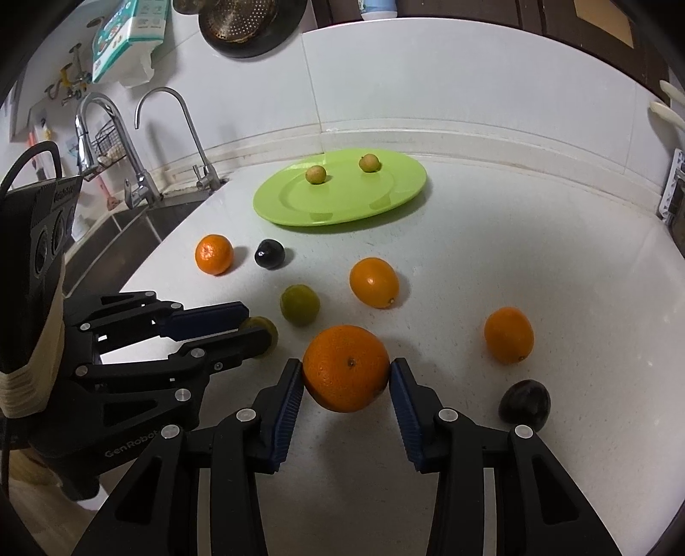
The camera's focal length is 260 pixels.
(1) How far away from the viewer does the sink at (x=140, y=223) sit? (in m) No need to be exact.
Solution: Around 0.48 metres.
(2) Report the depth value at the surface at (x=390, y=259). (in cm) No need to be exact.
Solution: Maybe 22 centimetres.
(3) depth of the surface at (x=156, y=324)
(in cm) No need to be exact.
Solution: The camera is 12 centimetres from the surface at (x=156, y=324).
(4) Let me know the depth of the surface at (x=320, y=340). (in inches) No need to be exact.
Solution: Its depth is about 5 inches.
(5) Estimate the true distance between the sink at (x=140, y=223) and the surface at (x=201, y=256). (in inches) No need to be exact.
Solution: I get 18 inches.
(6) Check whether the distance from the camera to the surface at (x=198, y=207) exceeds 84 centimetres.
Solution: no
